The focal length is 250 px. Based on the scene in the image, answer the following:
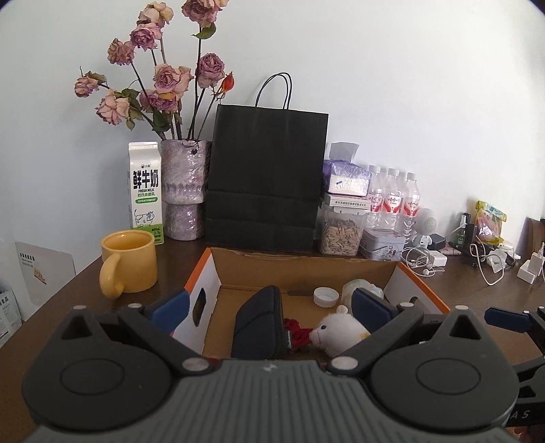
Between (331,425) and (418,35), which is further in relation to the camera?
(418,35)

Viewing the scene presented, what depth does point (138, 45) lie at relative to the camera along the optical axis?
0.340 meters

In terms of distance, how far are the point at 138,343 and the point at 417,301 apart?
0.379 metres

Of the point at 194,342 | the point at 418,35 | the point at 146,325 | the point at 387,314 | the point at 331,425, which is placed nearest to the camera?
the point at 331,425

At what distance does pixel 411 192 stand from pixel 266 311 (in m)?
0.592

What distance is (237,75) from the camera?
23.02 inches

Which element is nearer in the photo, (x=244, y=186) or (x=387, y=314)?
(x=387, y=314)

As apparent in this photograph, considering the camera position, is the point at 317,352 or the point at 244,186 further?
the point at 244,186

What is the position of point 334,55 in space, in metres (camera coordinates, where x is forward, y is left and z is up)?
(0.569, -0.175, 0.472)

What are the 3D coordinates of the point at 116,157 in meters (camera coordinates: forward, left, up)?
(0.639, 0.459, 0.208)

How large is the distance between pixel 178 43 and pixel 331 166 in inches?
21.67

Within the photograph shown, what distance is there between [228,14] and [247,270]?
0.685 m

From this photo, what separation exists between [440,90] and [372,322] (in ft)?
2.751

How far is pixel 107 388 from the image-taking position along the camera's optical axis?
4.1 centimetres

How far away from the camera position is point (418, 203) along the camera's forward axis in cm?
64.9

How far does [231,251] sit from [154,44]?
428mm

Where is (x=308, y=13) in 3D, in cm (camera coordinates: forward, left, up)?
(52.6, -10.8, 60.6)

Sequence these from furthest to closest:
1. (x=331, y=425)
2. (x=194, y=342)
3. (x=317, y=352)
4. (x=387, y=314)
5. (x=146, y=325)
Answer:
(x=317, y=352), (x=194, y=342), (x=387, y=314), (x=146, y=325), (x=331, y=425)

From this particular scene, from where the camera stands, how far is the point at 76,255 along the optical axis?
0.730 metres

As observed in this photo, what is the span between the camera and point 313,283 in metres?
0.416

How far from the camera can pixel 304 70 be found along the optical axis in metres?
0.583

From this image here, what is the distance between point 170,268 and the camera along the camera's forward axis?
46.0cm

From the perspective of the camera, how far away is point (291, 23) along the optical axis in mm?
538
